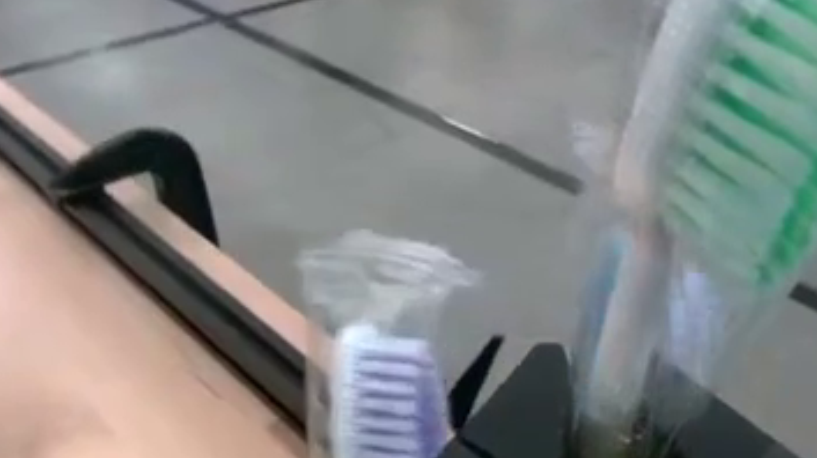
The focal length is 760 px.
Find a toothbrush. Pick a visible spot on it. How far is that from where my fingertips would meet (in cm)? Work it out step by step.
Where the fingertips would meet: at (593, 375), depth: about 10.9 cm
Toothbrush: at (389, 403), depth: about 11.1 cm
Ahead = object depth - fingertip depth = 11.1 - 10.9 = 0.2 cm
Right of the fingertips: about -3.0 cm
Down from the fingertips: about 0.5 cm
Distance = sqrt(ahead^2 + right^2 + down^2) = sqrt(0.2^2 + (-3.0)^2 + 0.5^2) = 3.0 cm
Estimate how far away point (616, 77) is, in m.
2.661
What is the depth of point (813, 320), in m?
1.680
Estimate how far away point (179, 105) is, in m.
2.365
